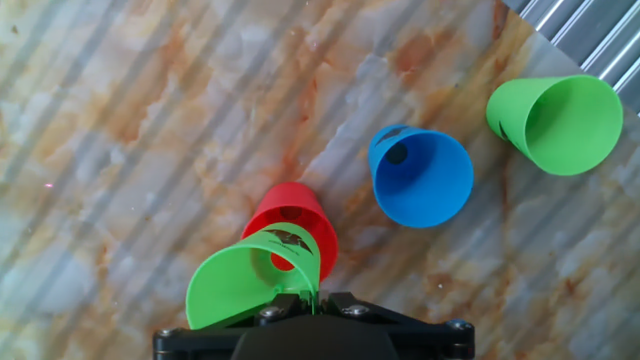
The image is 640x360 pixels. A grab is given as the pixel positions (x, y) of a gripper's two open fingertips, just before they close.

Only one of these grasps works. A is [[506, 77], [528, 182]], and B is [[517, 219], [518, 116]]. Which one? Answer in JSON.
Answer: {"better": "A", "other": "finger_hits_object"}

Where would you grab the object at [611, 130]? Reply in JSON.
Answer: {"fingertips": [[531, 174], [575, 64]]}

